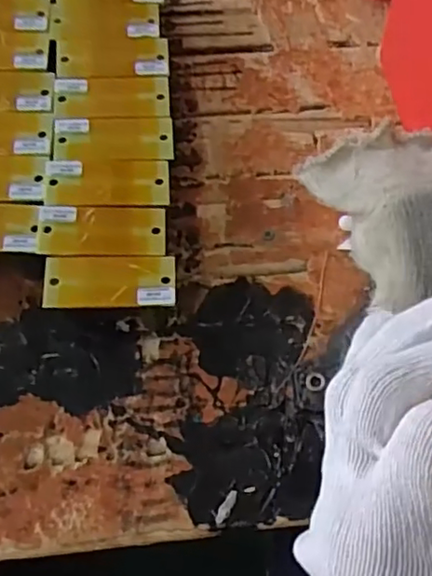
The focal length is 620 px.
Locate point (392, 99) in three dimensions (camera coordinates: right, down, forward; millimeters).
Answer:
(128, -135, 459)

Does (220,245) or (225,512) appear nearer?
(225,512)

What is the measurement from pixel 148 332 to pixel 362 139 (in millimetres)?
163

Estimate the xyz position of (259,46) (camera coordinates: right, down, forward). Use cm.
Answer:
(3.4, -17.8, 48.7)

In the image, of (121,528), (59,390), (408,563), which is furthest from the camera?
(59,390)

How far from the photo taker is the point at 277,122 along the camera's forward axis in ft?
1.48

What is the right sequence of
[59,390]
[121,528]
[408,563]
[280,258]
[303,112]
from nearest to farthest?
[408,563] → [121,528] → [59,390] → [280,258] → [303,112]

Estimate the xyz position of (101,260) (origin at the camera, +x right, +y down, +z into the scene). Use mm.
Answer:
(-63, -14, 359)

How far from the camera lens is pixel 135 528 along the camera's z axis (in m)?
0.32

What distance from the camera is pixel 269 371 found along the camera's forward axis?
36.2cm

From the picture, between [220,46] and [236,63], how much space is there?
0.02m

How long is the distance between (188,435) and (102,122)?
0.657 feet

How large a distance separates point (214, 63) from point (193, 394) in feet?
0.83

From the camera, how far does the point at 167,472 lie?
337 millimetres

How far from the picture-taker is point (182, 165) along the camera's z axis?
429 mm

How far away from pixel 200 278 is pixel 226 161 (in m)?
0.09

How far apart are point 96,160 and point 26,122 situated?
5.0 centimetres

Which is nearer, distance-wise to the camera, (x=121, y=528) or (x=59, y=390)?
(x=121, y=528)

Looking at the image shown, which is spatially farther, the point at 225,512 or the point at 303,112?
the point at 303,112

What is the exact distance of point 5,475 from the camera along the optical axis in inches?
13.30

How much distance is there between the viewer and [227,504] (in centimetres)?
32.5

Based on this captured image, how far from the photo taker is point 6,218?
37.0 cm

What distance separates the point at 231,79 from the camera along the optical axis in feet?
1.54
